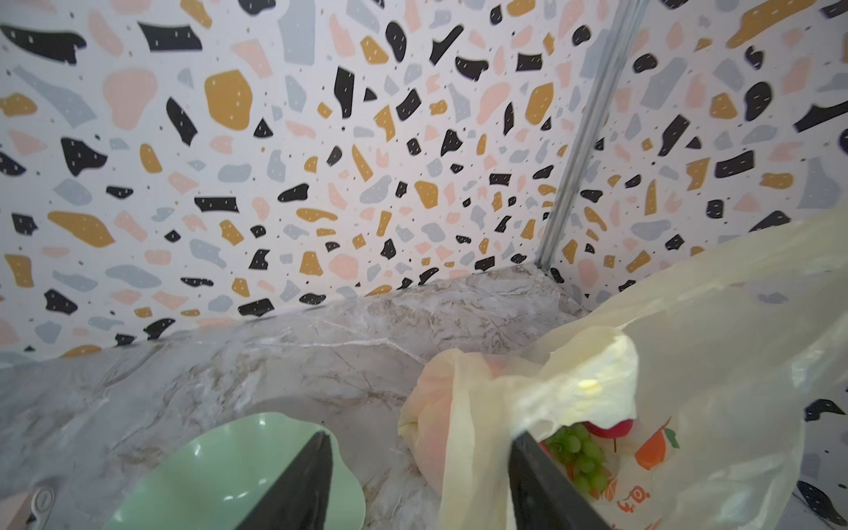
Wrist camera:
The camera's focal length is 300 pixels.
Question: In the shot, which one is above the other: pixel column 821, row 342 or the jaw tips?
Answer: pixel column 821, row 342

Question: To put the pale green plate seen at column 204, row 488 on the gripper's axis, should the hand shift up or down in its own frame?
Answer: down

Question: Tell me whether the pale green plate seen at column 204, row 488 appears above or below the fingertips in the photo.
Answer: below

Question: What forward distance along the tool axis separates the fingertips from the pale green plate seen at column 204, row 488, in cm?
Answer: 12

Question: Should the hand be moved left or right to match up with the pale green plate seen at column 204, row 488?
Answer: left

